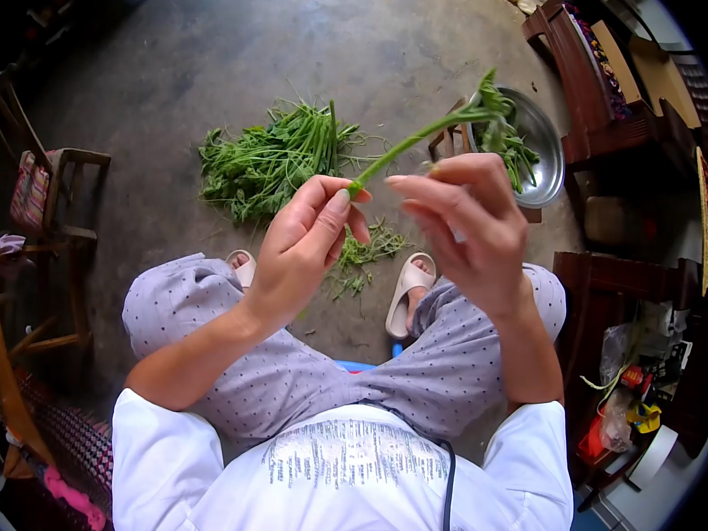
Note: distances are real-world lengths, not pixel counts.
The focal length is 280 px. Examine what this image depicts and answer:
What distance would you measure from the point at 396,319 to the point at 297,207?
0.615 meters

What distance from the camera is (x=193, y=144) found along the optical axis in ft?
2.319

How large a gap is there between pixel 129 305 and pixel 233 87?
777 mm

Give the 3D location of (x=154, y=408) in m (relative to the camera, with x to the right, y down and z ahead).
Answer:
(-0.203, 0.151, 0.202)

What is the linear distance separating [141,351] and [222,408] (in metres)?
0.137

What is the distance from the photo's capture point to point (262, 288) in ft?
0.606

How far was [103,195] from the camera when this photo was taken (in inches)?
26.78

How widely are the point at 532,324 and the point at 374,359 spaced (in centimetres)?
68.2

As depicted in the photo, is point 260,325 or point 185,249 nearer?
point 260,325

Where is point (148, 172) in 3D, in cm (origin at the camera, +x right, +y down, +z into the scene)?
(-68.1, -31.9, 70.1)

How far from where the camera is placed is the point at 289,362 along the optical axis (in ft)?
1.486

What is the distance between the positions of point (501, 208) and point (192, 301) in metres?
0.340

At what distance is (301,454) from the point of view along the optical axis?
0.228m

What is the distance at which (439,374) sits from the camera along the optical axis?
0.379 m

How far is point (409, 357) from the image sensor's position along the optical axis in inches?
17.18

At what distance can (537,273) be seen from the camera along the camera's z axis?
0.316 meters

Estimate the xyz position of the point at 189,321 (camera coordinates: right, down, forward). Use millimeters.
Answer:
(-195, 68, 284)

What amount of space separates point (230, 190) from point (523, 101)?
0.791 metres

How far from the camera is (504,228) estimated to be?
14.6 cm
